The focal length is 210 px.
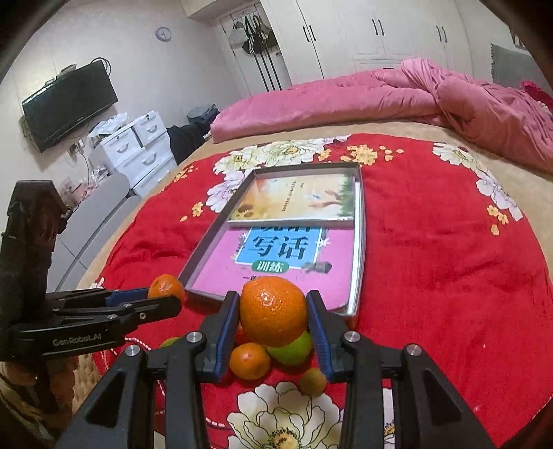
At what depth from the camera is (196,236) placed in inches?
14.69

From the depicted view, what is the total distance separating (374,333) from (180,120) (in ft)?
8.231

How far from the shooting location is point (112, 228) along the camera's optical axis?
1.003 metres

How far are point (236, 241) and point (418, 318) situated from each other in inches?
10.85

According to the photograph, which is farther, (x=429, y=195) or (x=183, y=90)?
(x=183, y=90)

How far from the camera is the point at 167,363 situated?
61 millimetres

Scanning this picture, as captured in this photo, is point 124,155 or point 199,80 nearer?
point 124,155

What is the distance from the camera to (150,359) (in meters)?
0.065

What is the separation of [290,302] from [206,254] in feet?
0.781

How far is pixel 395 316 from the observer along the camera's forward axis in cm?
18.1

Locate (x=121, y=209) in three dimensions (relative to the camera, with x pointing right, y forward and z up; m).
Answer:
(-0.951, 1.059, 0.202)

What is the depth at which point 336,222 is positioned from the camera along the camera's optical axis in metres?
0.291

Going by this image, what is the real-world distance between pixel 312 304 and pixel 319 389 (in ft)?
0.377

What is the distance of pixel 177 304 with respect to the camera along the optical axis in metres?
0.158

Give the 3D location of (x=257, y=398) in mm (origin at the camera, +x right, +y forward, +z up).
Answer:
(-16, 169, -155)

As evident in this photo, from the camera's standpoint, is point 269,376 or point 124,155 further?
point 124,155

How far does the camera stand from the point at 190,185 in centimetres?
53.6

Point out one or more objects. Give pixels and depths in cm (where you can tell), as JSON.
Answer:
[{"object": "grey shallow tray", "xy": [361, 242], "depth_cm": 23.3}, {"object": "television", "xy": [69, 104]}]
